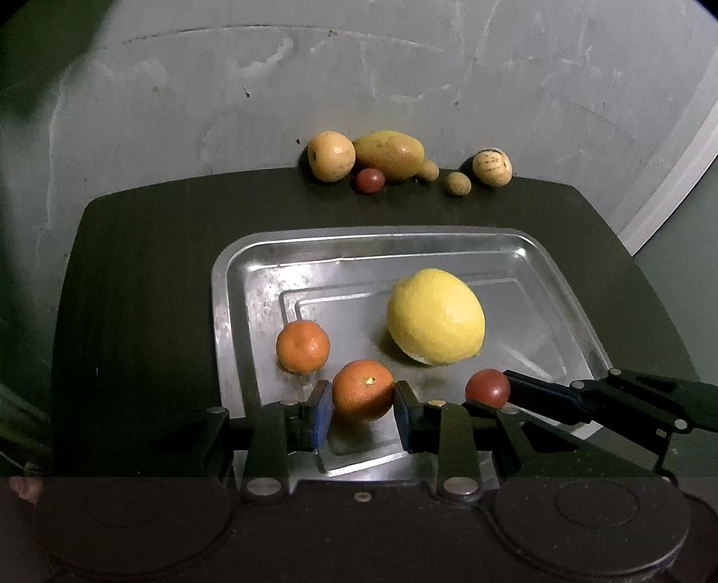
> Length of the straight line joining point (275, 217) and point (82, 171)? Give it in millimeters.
185
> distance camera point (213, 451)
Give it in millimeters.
78
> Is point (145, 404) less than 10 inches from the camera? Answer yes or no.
Yes.
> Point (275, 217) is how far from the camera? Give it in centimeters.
25.9
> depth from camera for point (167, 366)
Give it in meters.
0.175
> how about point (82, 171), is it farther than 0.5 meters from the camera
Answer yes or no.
No.
